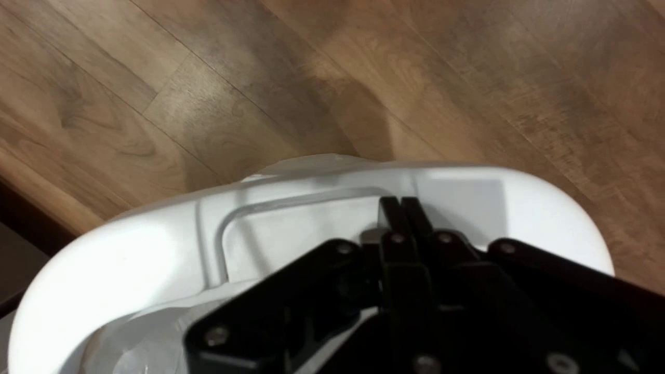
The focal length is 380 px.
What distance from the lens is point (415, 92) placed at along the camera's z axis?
748 millimetres

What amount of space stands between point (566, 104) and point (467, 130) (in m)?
0.210

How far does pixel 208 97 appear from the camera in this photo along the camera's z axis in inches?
28.30

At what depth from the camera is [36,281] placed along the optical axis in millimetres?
175

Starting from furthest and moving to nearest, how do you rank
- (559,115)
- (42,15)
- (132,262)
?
(559,115) > (42,15) > (132,262)

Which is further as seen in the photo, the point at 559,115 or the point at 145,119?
the point at 559,115

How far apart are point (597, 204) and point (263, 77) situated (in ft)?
2.452

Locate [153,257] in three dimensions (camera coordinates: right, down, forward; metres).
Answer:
(-0.082, 0.032, 0.173)

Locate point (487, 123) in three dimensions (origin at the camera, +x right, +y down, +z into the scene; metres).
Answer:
(0.308, -0.130, 0.771)

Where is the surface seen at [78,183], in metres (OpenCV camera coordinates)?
(-0.484, -0.009, 0.721)

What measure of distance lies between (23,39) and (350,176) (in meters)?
0.785

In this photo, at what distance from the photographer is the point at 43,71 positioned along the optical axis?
2.248 feet

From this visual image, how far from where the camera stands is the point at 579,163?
0.800 metres

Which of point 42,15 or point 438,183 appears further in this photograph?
point 42,15

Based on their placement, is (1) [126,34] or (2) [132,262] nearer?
(2) [132,262]

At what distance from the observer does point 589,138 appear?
0.793 metres

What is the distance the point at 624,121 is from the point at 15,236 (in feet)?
3.767

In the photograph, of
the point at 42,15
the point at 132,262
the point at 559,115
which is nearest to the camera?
the point at 132,262

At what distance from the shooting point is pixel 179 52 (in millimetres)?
701

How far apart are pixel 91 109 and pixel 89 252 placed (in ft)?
2.138

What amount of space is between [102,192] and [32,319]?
0.636m

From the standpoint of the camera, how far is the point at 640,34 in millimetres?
768

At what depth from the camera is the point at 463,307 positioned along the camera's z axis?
0.332 ft
